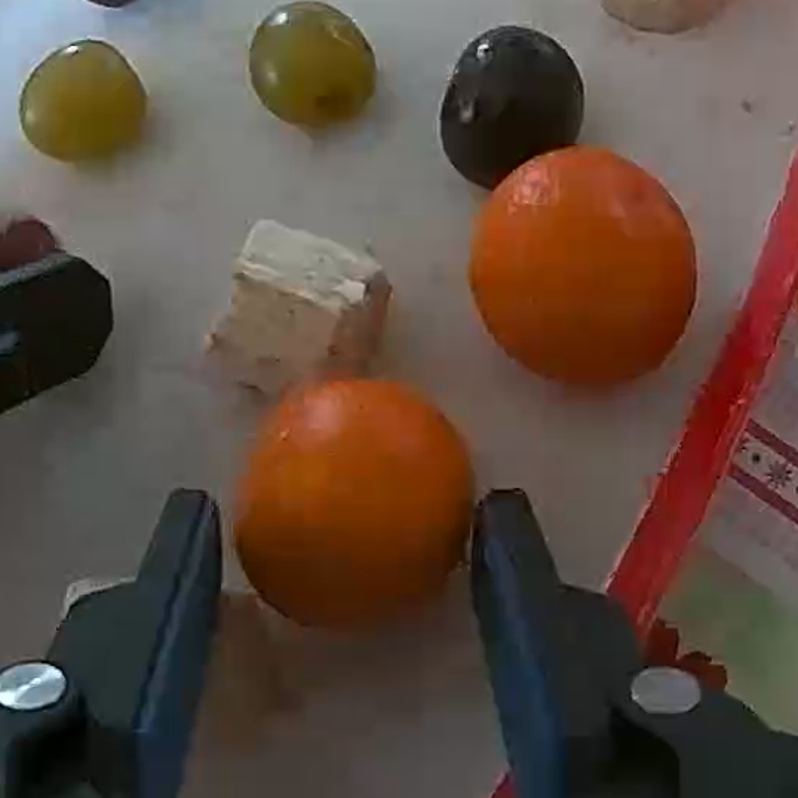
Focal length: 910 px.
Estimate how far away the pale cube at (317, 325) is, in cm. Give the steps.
Actual span: about 2.4 cm
Opposite edges: (230, 296), (378, 345)
Span in pixels = sqrt((378 - 230)^2 + (345 - 296)^2) = 156 px
Distance = focal length * actual span / span in pixels = 910 * 2.4 / 156 = 14.0 cm
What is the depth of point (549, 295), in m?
0.126
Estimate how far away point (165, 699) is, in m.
0.078
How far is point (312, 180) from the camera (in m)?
0.170
